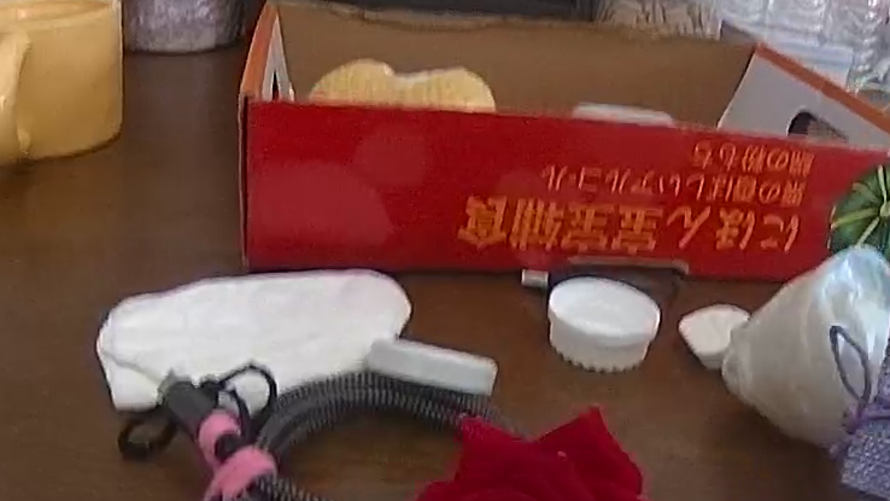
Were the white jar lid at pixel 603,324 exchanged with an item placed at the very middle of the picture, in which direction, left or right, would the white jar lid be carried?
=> left
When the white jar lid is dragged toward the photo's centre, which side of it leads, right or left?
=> left
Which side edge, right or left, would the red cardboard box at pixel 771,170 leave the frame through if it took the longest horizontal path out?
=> left
